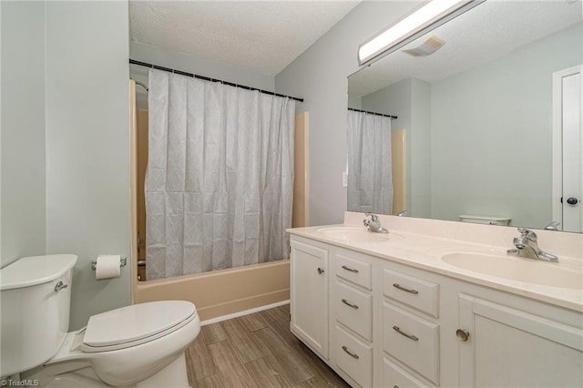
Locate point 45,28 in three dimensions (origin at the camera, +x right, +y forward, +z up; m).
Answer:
(-1.34, 1.29, 0.90)

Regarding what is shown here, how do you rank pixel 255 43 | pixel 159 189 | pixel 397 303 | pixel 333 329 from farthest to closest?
pixel 255 43
pixel 159 189
pixel 333 329
pixel 397 303

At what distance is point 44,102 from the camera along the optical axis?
1284mm

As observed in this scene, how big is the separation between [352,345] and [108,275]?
1384mm

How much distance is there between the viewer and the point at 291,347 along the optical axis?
1.63m

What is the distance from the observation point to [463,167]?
1.28 meters

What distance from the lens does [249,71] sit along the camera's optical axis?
284 centimetres

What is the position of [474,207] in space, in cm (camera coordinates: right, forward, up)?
(94, 122, -7)

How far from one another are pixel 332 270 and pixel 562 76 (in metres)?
1.30

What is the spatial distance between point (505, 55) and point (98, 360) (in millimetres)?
2234

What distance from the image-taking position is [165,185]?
1.93m

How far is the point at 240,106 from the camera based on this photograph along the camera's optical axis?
2.25 m

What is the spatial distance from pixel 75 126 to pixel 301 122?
1.78 m

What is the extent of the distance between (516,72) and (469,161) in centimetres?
43

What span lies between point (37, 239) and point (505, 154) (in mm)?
2358

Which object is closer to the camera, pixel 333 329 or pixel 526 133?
pixel 526 133

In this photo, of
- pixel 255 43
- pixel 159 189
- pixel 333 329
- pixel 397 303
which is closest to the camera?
pixel 397 303

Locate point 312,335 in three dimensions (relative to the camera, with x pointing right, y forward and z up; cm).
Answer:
(13, 145, -87)

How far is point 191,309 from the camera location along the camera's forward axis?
124 centimetres

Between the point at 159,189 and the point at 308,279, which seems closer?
the point at 308,279

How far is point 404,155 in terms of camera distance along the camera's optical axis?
1.61m

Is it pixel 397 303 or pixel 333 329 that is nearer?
pixel 397 303

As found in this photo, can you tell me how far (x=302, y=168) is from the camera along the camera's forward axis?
246 centimetres
